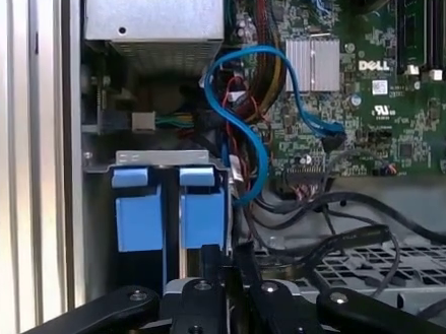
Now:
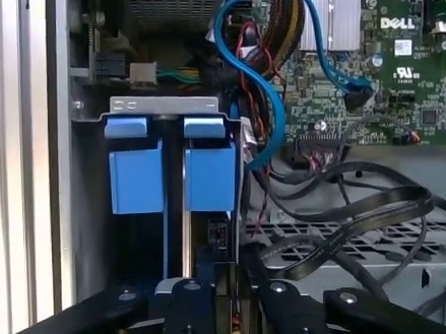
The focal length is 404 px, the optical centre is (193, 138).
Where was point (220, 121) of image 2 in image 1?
[211, 170]
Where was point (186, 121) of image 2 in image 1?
[181, 171]
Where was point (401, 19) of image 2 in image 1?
[377, 62]
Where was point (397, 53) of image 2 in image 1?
[375, 92]
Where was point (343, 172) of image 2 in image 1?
[328, 202]
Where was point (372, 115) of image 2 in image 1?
[353, 149]
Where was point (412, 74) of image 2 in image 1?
[389, 111]
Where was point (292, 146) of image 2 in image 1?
[280, 179]
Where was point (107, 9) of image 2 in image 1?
[112, 71]
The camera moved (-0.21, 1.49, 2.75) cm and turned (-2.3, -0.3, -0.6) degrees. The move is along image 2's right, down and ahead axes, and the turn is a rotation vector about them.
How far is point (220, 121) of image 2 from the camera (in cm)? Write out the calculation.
Same point in image 1: (211, 170)
Lens distortion: small
Corrected for the turn = (211, 170) rotated by (2.3, 0.3, 0.6) degrees = (213, 154)
Disparity in y = 154 - 121 = 33 px
Pixels from centre = 154 - 138 = 16 px
Depth = (focal length · move down - pixels from centre · move ahead) / disparity = (404 · 1.49 - 16 · 2.75) / 33 = (601.96 - 44) / 33 = 557.96 / 33 = 16.9 cm
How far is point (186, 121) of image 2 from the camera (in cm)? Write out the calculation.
Same point in image 1: (181, 171)
Lens distortion: small
Corrected for the turn = (181, 171) rotated by (2.3, 0.3, 0.6) degrees = (183, 155)
Disparity in y = 155 - 121 = 34 px
Pixels from centre = 155 - 138 = 17 px
Depth = (focal length · move down - pixels from centre · move ahead) / disparity = (404 · 1.49 - 17 · 2.75) / 34 = (601.96 - 46.75) / 34 = 555.21 / 34 = 16.3 cm
